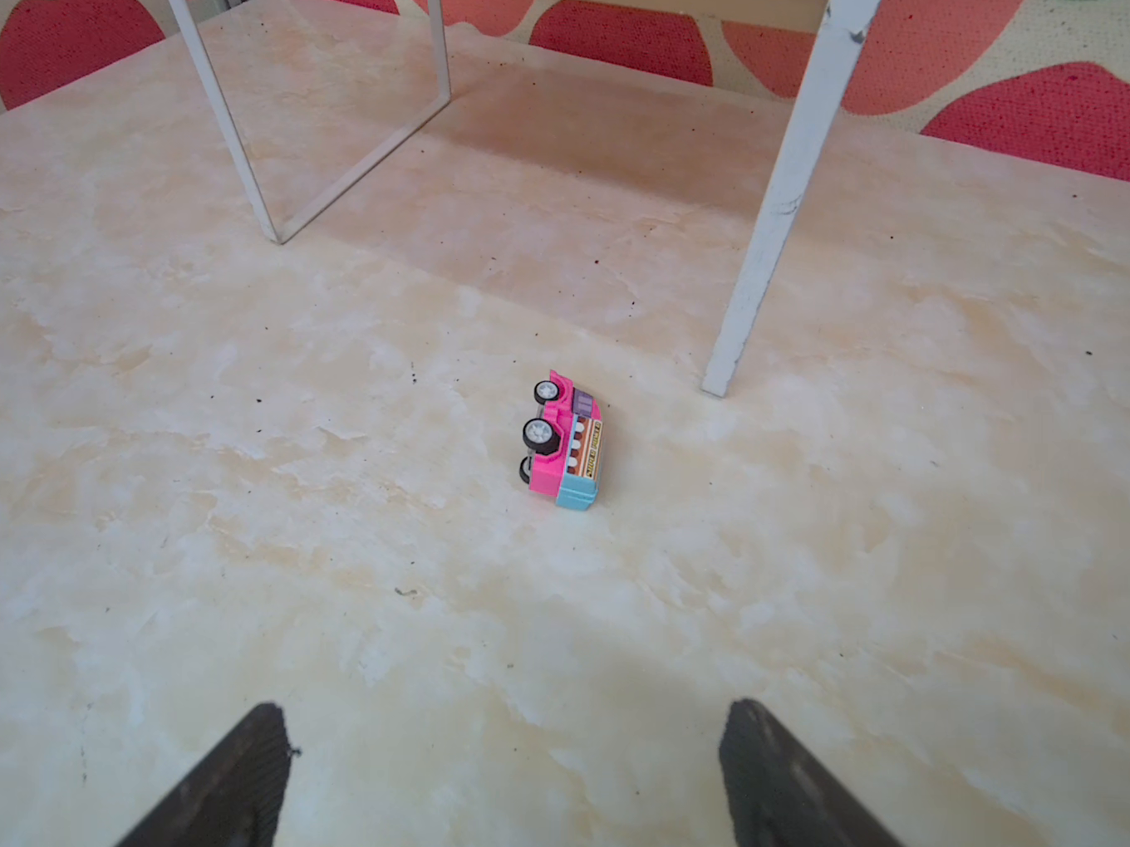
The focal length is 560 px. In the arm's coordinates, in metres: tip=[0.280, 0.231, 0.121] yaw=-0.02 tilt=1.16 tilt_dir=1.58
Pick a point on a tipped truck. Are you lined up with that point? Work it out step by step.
Tipped truck: pixel (562, 443)
Where the gripper would land, going straight down: (520, 822)
Offset right in the picture ≈ 0.021 m
Offset up in the picture ≈ 0.120 m
Picture right, in the arm's axes = (cos(yaw), sin(yaw)) = (cos(-0.02), sin(-0.02)) = (1.000, -0.020)
Picture up, in the arm's axes = (-sin(yaw), cos(yaw)) = (0.020, 1.000)
Move = offset right * picture right + offset up * picture up = 0.021 * (1.000, -0.020) + 0.120 * (0.020, 1.000) = (0.023, 0.120) m
Target = tip + move = (0.280, 0.231) + (0.023, 0.120) = (0.303, 0.351) m
Distance to move = sqrt(0.023^2 + 0.120^2) = 0.122 m
Lined up (within 0.02 m)? 0.122 >= 0.02, so no
